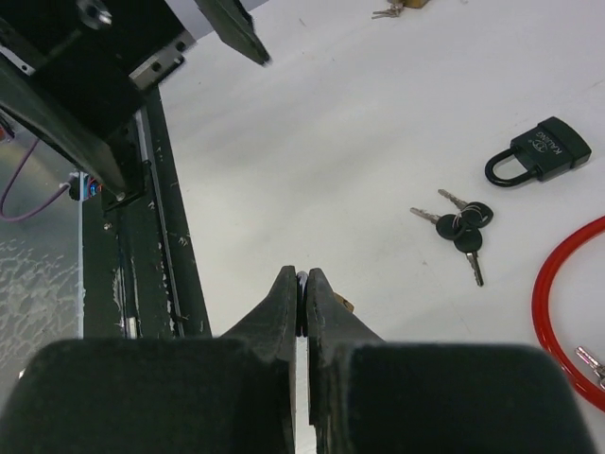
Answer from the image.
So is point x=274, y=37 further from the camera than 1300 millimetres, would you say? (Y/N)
N
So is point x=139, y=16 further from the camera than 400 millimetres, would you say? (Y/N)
N
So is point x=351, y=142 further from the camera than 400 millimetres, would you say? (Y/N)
Y
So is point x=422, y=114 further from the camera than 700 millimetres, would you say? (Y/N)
N
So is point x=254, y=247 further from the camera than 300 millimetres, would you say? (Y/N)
Y
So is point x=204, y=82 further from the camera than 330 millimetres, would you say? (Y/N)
Y
